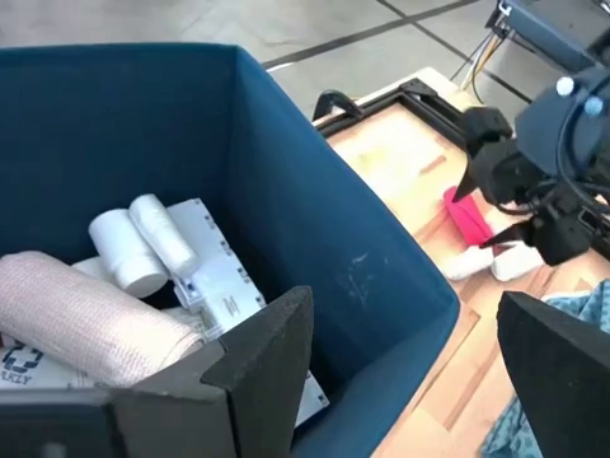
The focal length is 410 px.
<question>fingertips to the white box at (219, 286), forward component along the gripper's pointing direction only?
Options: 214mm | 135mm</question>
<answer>214mm</answer>
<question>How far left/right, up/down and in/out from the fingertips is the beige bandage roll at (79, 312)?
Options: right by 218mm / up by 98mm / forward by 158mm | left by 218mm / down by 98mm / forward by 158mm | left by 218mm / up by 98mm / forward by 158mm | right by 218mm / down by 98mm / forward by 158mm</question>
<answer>left by 218mm / down by 98mm / forward by 158mm</answer>
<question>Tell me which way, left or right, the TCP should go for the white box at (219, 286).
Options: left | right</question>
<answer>left</answer>
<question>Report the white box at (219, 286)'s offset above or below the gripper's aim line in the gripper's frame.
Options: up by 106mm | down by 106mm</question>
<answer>down by 106mm</answer>
